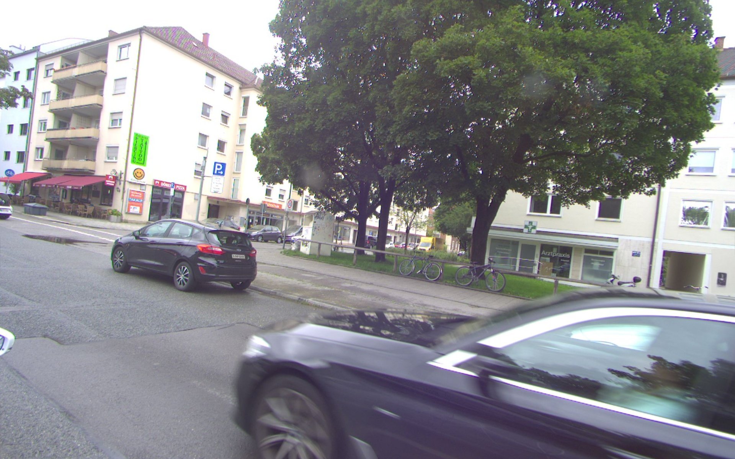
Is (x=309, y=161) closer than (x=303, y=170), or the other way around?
(x=309, y=161)

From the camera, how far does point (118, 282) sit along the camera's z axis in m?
7.80

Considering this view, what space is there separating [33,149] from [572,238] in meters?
50.5

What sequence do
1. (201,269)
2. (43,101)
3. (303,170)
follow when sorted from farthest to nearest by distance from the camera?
(43,101), (303,170), (201,269)

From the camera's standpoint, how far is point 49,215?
2805 centimetres

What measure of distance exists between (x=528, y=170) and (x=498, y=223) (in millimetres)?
15904

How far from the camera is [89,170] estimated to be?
32.2 metres

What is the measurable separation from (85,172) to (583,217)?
1563 inches

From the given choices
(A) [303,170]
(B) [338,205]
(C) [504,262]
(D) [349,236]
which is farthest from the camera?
(D) [349,236]

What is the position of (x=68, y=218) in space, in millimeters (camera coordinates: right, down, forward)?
(-21732, -1475, 27274)

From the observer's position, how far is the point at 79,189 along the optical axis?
28.9m

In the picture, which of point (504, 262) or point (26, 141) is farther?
point (26, 141)

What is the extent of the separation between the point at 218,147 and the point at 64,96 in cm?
1641

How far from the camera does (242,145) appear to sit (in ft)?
125

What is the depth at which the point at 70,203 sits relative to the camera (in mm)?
31030

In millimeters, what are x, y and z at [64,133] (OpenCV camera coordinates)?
(-28052, -9446, 34747)

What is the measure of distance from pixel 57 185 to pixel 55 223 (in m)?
11.8

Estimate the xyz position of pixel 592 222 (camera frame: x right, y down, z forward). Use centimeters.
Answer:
(1439, -108, 2434)

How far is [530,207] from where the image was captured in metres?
26.3

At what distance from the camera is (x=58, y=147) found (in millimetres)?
37390

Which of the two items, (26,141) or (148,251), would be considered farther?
(26,141)

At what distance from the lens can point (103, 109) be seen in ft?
106

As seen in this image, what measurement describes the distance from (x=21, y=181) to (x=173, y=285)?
38195 millimetres
